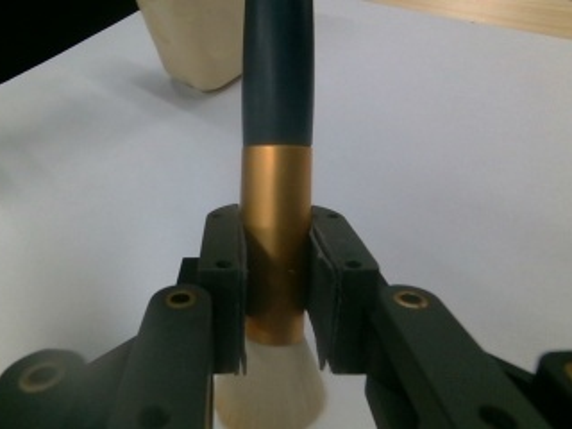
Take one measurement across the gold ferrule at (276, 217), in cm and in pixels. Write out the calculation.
True size ~ 4.2 cm
Endpoints: (276, 145), (276, 344)
Size in the image = 344 - 145 = 199 px
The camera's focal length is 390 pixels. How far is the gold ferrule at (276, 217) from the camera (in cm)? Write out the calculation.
Distance = focal length * true size / size in the image = 390 * 4.2 / 199 = 8.2 cm
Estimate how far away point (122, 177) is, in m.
0.300
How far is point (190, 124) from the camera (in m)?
0.324
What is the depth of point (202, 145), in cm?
30.3
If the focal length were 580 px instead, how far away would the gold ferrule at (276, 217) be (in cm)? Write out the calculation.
Distance = focal length * true size / size in the image = 580 * 4.2 / 199 = 12.2 cm
